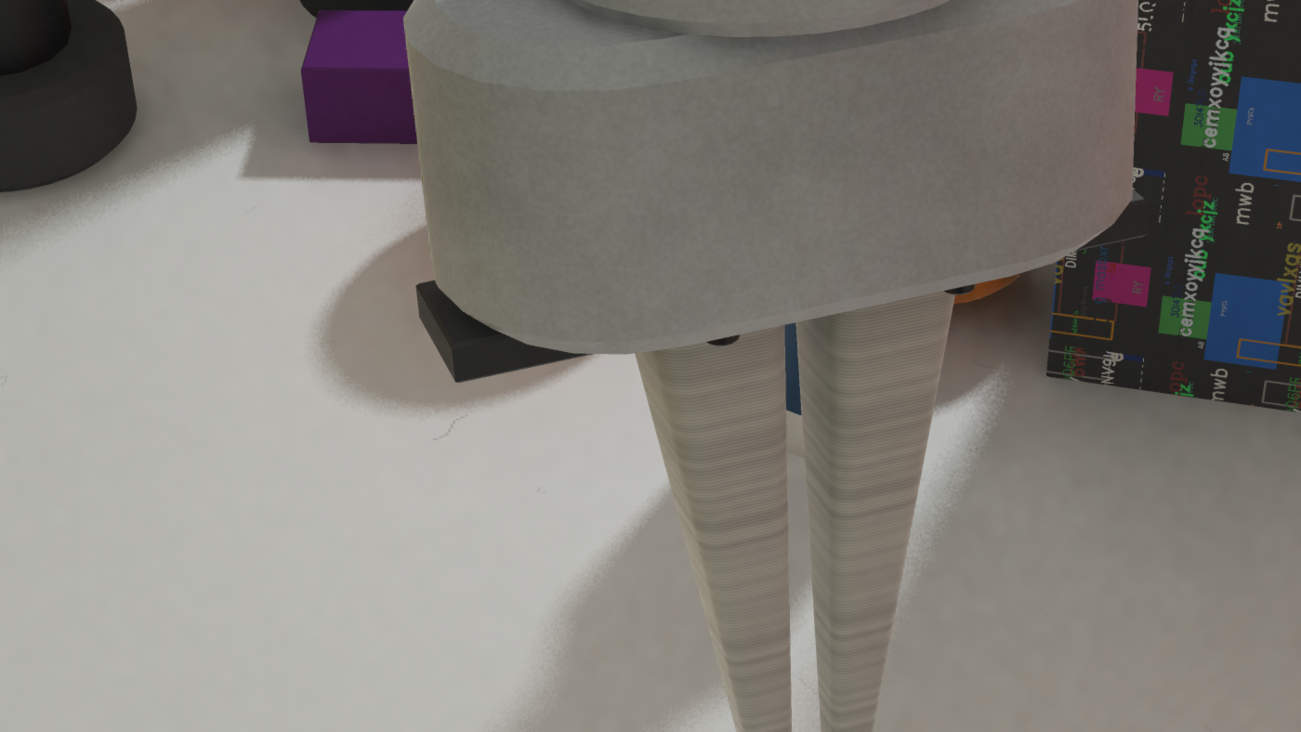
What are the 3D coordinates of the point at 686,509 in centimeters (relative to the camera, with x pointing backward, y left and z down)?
(-38.4, -0.5, 2.1)

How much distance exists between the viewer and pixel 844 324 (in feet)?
1.21

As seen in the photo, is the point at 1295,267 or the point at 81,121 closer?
the point at 1295,267

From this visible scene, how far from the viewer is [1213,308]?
732 millimetres

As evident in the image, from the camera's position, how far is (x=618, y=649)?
2.222ft

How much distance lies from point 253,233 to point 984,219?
509mm

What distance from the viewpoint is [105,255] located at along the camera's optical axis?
32.28 inches

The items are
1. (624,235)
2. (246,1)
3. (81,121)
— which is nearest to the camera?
(624,235)

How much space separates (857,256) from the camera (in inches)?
13.55

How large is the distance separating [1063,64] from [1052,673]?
0.35 metres

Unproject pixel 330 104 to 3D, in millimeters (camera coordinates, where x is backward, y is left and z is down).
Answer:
(-857, 103, -85)

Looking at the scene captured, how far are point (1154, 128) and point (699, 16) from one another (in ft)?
1.32

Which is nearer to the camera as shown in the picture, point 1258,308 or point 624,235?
point 624,235

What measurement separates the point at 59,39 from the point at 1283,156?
0.39 m

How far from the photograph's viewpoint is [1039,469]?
729 millimetres

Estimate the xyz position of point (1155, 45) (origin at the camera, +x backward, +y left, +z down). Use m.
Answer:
(-0.687, -0.131, -0.083)

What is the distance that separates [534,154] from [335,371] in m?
0.45

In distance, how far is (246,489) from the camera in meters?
0.73

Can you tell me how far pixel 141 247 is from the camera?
823mm

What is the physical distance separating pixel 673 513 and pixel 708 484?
1.127 ft

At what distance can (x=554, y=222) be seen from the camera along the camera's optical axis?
33.3 cm

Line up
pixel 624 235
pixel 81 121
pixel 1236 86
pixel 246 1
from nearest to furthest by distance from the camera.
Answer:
pixel 624 235
pixel 1236 86
pixel 81 121
pixel 246 1
